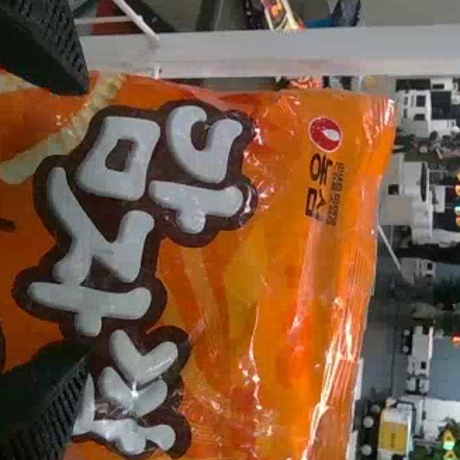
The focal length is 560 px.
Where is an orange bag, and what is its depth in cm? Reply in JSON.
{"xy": [177, 228], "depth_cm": 17.0}
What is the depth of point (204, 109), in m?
0.181
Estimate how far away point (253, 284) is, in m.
0.171
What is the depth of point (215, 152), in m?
0.175
